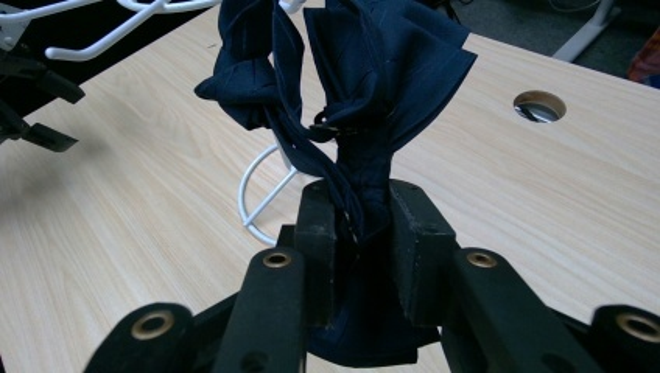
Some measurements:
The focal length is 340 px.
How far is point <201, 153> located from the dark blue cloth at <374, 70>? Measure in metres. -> 0.337
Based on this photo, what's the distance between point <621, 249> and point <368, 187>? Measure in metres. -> 0.274
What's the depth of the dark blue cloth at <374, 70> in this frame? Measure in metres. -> 0.088
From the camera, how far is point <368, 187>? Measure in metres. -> 0.095
